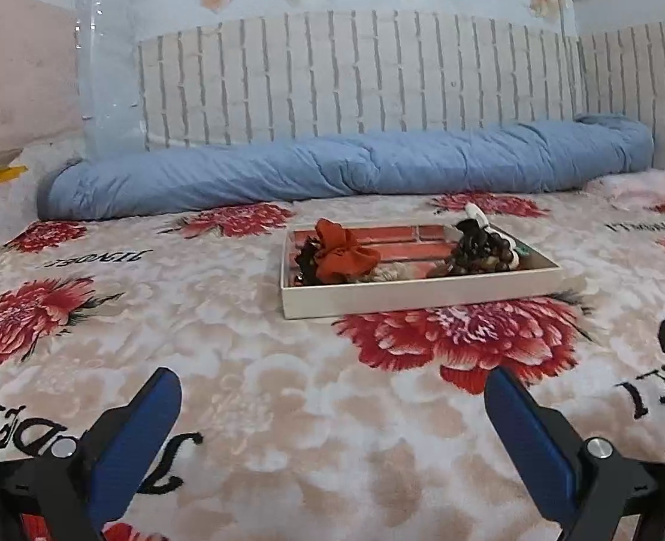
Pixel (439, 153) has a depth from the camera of 0.93 m.
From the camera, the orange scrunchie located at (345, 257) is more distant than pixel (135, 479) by 0.33 m.
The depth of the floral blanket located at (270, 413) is 0.25 m.
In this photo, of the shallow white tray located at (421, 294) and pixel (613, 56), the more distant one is pixel (613, 56).
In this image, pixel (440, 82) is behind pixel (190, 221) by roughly 0.42 m.
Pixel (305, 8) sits 1.09 m from the camera.
